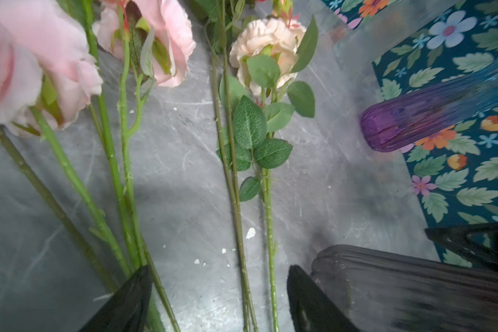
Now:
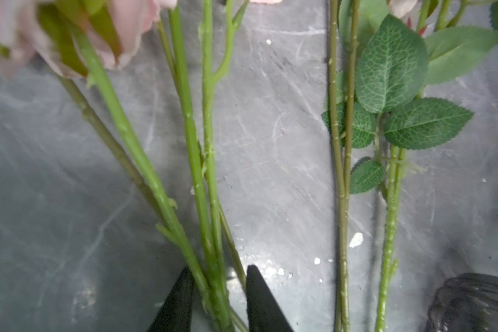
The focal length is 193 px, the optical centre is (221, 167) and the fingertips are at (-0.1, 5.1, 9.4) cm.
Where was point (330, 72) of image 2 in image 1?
[218, 126]
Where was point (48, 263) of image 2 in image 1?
out of view
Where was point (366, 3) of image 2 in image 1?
[233, 88]
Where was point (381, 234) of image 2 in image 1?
[266, 226]
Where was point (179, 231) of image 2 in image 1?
[107, 231]
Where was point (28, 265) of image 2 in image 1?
out of view
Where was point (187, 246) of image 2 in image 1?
[114, 242]
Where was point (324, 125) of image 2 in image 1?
[218, 157]
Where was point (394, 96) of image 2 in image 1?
[255, 138]
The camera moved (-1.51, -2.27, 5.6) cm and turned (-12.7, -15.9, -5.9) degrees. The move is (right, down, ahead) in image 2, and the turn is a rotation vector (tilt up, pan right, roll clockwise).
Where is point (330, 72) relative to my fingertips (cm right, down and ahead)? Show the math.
In image 1: (218, 126)
Lens distortion: small
Corrected for the turn = (218, 126) rotated by (12.7, 15.9, 5.9) degrees = (282, 78)
Shift in x = 282 - 330 = -48 px
Pixels from centre = 282 - 221 = 61 px
Depth = (focal length × move right - pixels from centre × move ahead) / shift = (193 × (-1.51) - 61 × 5.6) / (-48) = (-291.43 - 341.6) / (-48) = -633.03 / (-48) = 13.2 cm
Right of the camera ≈ 7.5 cm
Down from the camera ≈ -6.1 cm
Offset = (right, down, depth) - fingertips = (7.5, -6.1, 13.2) - (-0.1, 5.1, 9.4) = (7.6, -11.2, 3.8) cm
Is that point where the fingertips would close? no
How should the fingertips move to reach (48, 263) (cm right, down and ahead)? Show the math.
In image 1: out of view, so can't triangulate
Depth ≈ 8.1 cm
Right of the camera ≈ -7.3 cm
Down from the camera ≈ 3.8 cm
Offset = (right, down, depth) - fingertips = (-7.3, 3.8, 8.1) - (-0.1, 5.1, 9.4) = (-7.2, -1.3, -1.3) cm
Is that point where the fingertips would close? no
